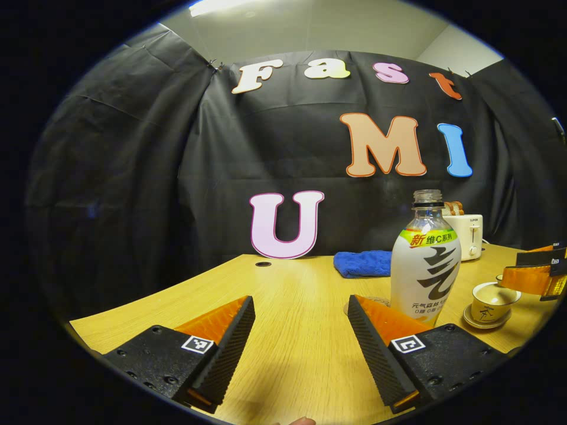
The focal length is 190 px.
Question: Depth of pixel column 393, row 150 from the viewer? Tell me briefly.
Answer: The z-distance from the camera to pixel column 393, row 150 is 610 mm.

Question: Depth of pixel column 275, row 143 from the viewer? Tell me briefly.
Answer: The z-distance from the camera to pixel column 275, row 143 is 714 mm.

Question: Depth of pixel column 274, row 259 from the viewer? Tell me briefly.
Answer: The z-distance from the camera to pixel column 274, row 259 is 656 mm.

